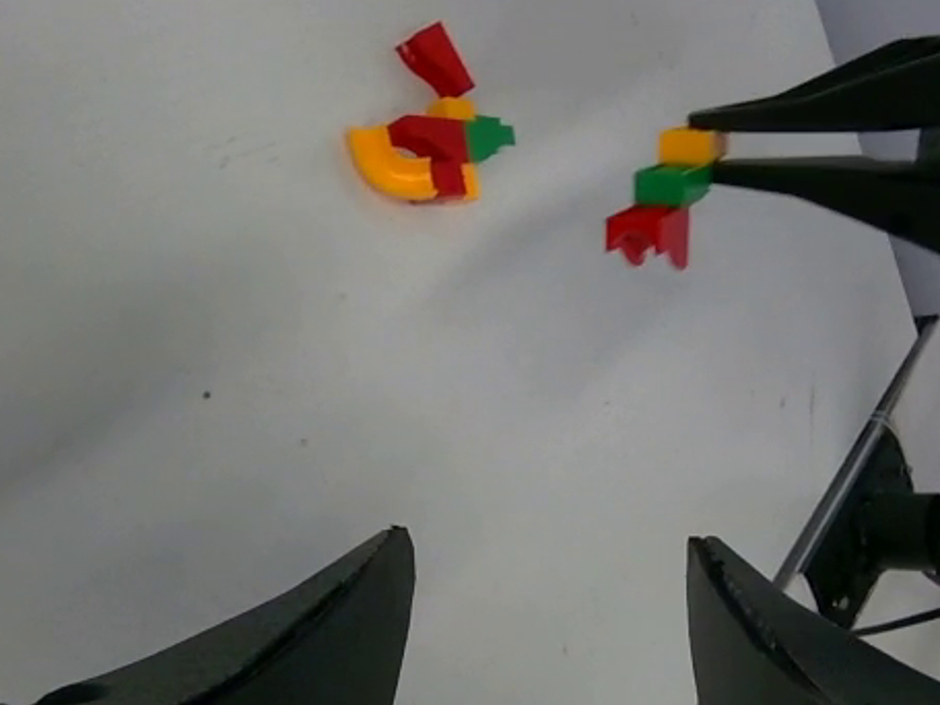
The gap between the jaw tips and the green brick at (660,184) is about 5 inches.
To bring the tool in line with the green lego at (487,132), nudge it left.
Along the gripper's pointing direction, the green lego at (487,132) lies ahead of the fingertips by 11 inches.
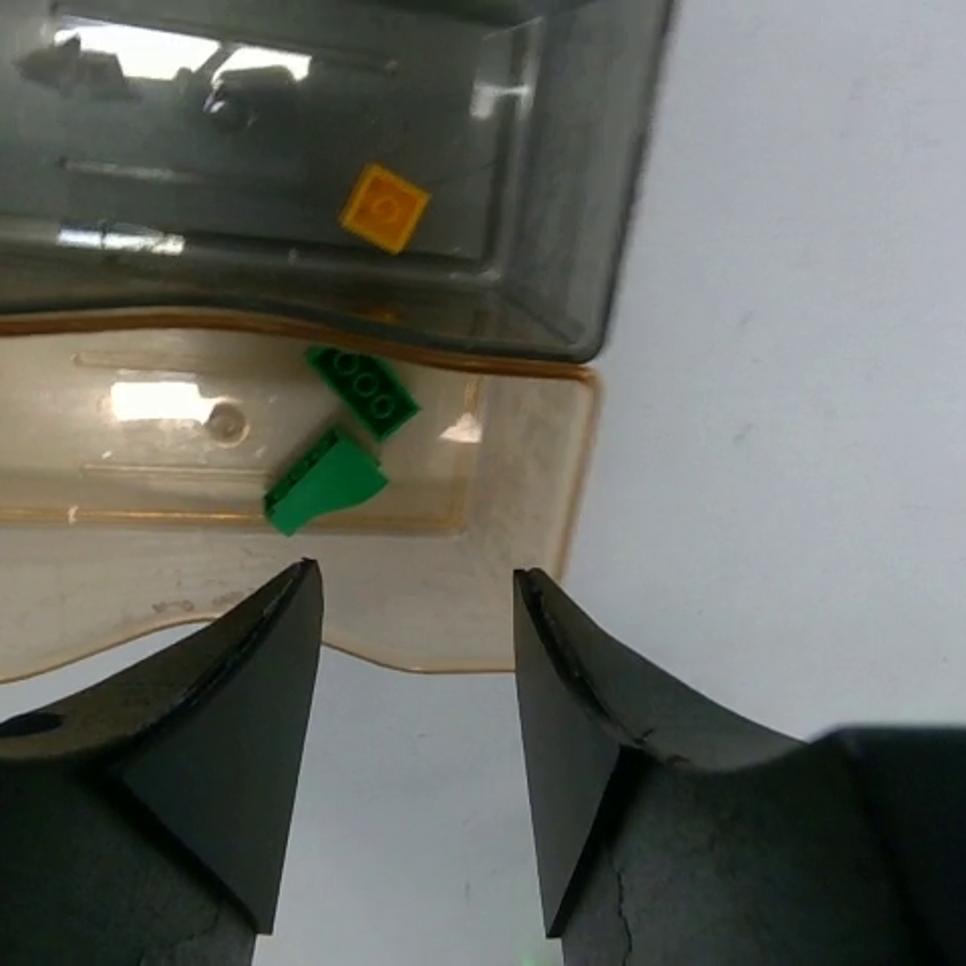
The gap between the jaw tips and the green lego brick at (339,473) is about 3 inches.
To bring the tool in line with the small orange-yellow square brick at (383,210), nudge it left.
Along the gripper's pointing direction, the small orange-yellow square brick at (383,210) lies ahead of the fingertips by 4 inches.
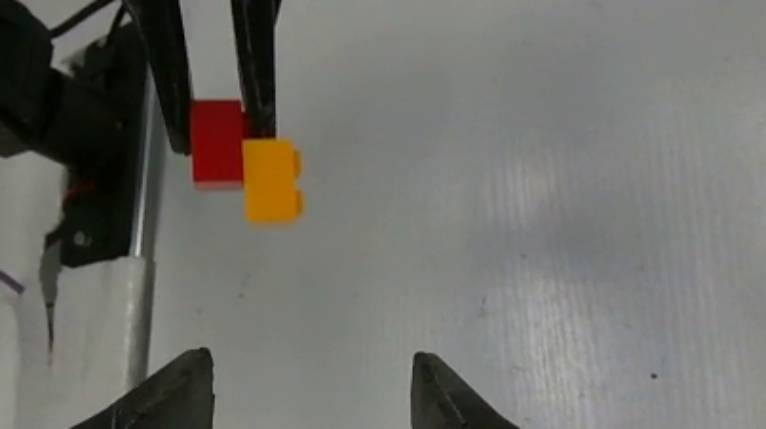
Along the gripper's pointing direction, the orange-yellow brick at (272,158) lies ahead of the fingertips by 1 inch.
